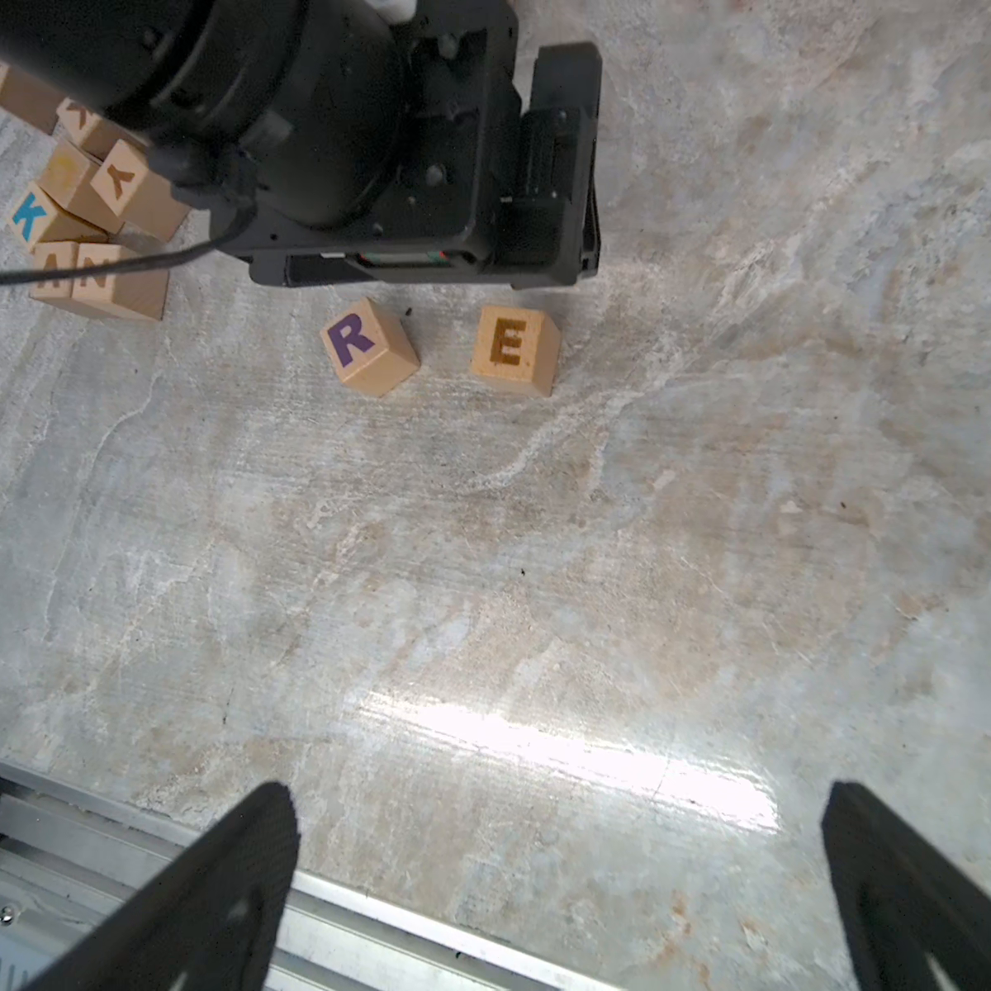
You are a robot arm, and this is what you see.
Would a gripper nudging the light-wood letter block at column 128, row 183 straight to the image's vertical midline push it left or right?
Right
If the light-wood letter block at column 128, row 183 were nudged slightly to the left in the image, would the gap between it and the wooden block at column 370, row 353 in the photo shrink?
No
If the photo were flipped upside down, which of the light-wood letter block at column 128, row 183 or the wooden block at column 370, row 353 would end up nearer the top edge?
The wooden block
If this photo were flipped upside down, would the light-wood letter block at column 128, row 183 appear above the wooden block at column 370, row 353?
No
